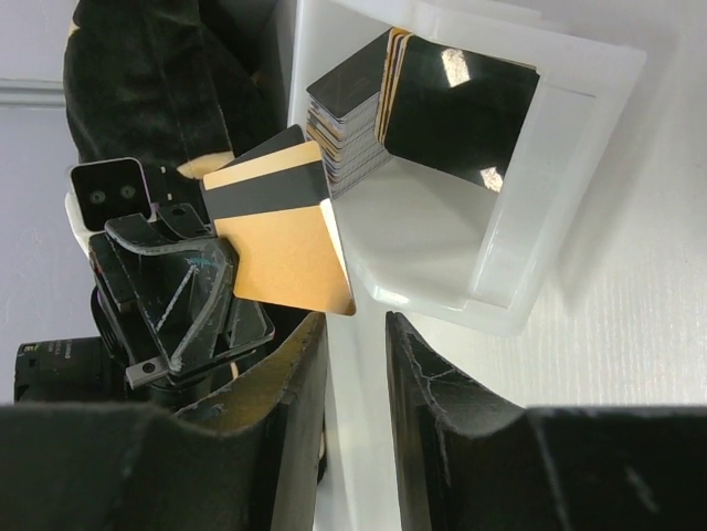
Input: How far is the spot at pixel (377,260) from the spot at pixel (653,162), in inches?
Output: 4.6
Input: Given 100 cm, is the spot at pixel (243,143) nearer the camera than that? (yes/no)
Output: Yes
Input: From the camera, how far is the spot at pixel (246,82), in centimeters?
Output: 50.8
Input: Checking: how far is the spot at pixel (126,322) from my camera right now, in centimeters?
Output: 26.2
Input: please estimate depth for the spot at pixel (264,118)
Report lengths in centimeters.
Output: 52.4
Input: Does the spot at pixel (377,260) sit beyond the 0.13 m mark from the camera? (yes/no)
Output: Yes
